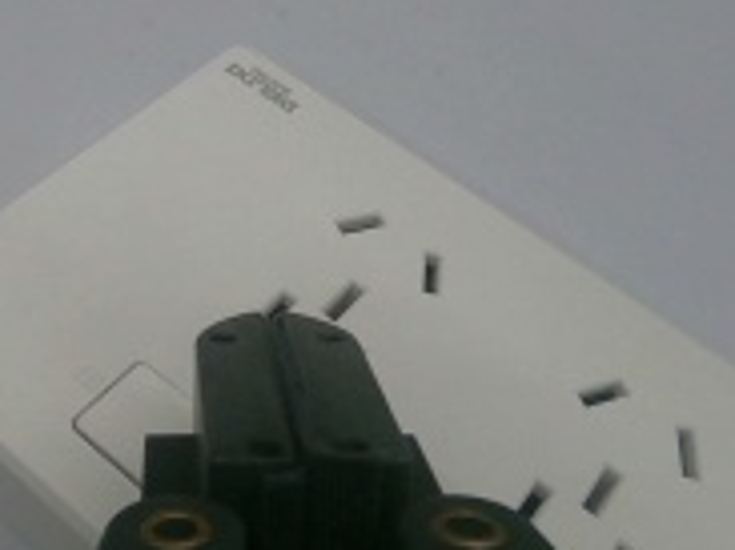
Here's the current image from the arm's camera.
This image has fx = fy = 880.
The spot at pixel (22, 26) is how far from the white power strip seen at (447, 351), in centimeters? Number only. 11.8
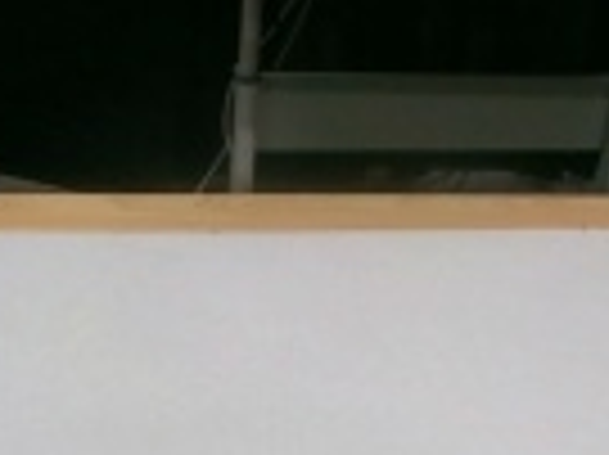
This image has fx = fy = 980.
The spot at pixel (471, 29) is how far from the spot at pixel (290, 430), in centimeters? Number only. 206.0
